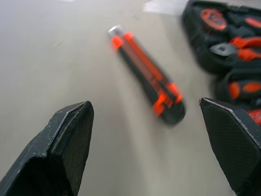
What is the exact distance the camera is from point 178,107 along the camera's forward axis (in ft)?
0.575

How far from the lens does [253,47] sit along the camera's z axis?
24.5 centimetres

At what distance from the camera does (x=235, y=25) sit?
26.2cm

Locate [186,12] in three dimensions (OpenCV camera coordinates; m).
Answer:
(0.092, -0.142, 0.264)

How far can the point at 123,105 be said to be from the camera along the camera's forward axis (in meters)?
0.171

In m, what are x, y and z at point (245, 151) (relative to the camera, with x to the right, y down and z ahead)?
(0.044, 0.020, 0.061)

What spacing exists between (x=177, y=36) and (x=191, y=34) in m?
0.025

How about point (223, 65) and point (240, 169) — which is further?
point (223, 65)

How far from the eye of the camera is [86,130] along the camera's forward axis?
0.277 ft

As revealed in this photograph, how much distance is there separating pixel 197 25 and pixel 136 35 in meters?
0.101

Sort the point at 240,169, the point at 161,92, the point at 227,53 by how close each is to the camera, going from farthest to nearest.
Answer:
the point at 227,53, the point at 161,92, the point at 240,169

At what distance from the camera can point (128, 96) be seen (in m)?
0.177

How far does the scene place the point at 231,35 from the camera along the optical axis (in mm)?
247

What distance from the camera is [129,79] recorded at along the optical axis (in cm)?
18.8

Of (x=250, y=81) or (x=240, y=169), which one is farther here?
(x=250, y=81)

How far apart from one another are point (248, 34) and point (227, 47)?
60 millimetres

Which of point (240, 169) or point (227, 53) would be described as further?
point (227, 53)

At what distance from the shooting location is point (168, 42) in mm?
233

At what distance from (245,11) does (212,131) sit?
0.991ft

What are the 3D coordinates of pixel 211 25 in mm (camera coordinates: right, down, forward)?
(121, -111, 241)

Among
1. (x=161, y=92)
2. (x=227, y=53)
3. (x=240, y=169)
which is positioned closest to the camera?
(x=240, y=169)

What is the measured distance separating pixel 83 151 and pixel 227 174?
0.067 m

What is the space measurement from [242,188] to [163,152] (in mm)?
97
